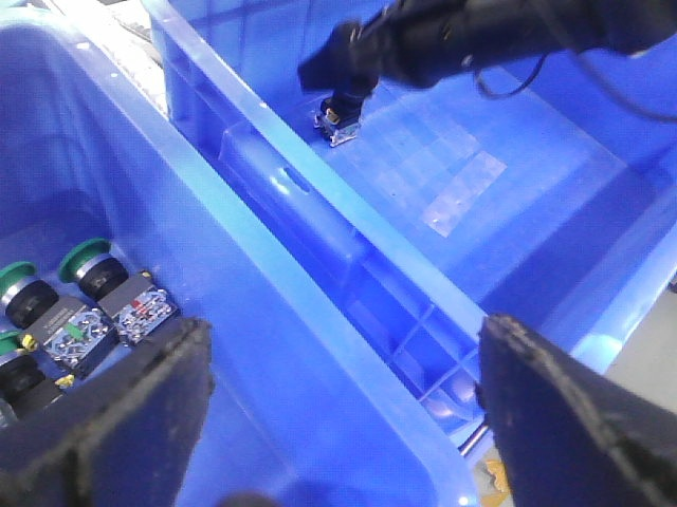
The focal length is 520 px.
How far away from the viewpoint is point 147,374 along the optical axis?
0.086 m

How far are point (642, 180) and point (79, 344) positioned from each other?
0.557 m

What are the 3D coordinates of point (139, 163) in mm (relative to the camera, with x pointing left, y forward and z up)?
(103, 269, 35)

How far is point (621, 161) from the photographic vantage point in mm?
576

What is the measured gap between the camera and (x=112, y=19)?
52.5 cm

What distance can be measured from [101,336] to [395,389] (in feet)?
0.658

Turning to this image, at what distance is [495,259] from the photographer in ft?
1.523

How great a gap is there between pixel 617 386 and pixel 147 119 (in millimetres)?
230

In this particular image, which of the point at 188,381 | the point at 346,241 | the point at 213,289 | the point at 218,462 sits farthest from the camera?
the point at 218,462

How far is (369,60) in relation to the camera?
0.351 meters

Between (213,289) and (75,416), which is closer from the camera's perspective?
(75,416)

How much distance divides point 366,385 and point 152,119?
0.523 feet

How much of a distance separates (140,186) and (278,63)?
0.203 m

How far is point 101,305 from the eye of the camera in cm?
32.5

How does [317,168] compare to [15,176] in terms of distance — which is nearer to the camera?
[317,168]

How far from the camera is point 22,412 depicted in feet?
0.932

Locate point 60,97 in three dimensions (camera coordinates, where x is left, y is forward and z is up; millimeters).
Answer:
(160, 302, 77)

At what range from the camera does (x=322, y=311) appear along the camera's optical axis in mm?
217

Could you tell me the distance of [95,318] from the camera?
12.62 inches

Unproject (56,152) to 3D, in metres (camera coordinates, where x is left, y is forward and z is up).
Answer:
(0.182, 0.339, 0.051)

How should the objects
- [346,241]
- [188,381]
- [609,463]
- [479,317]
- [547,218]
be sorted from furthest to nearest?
[547,218] > [346,241] > [479,317] > [188,381] > [609,463]

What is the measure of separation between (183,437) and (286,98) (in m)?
0.414

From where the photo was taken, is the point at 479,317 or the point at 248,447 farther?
the point at 248,447
